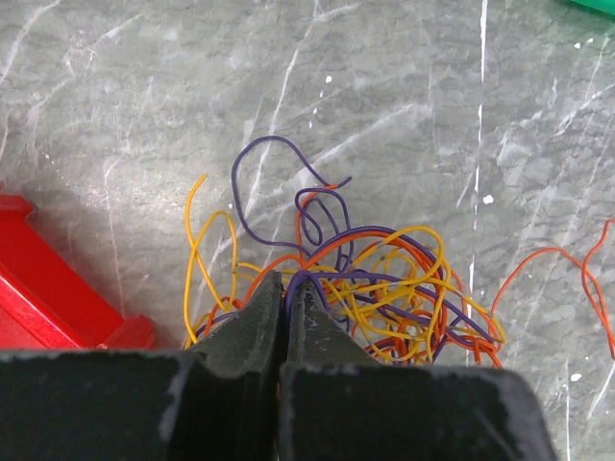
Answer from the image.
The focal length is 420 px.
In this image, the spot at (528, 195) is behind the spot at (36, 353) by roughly 24cm.
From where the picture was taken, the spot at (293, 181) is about 25cm away.
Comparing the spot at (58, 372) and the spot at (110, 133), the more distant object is the spot at (110, 133).
